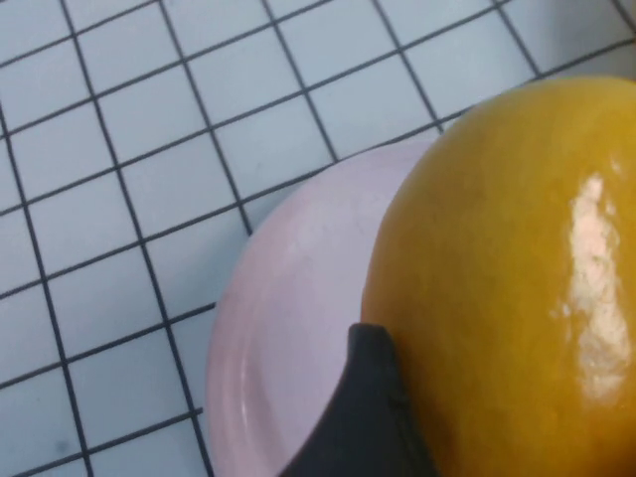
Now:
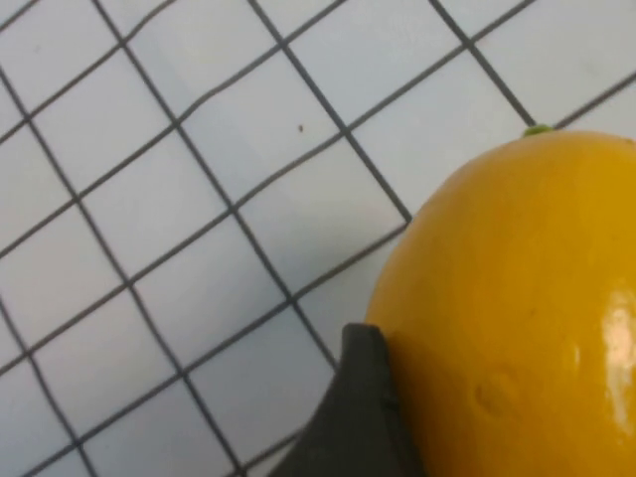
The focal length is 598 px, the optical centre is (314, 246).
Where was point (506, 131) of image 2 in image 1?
out of view
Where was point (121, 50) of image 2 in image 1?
out of view
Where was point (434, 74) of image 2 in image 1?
out of view
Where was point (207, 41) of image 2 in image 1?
out of view
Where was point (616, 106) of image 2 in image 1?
out of view
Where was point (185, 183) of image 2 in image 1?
out of view
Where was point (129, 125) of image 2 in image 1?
out of view
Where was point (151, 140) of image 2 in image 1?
out of view
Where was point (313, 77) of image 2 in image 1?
out of view
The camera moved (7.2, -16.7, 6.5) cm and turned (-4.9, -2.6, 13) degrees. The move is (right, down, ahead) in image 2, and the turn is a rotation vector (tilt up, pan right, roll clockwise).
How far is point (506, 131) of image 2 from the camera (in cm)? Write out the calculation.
Same point in image 1: out of view, so can't triangulate
Estimated depth ≈ 19.5 cm
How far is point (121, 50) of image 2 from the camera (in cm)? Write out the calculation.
Same point in image 1: out of view, so can't triangulate
Estimated depth ≈ 23.6 cm
